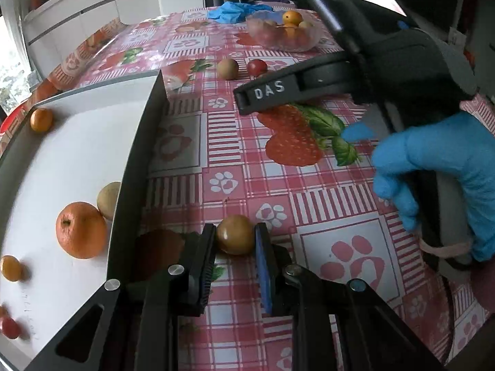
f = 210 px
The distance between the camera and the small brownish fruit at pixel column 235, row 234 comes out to 109 millimeters.
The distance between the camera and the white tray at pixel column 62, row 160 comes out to 165 millimeters.
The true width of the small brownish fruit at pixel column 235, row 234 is 21 millimeters.
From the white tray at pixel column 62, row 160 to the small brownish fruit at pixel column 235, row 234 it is 193 millimeters.
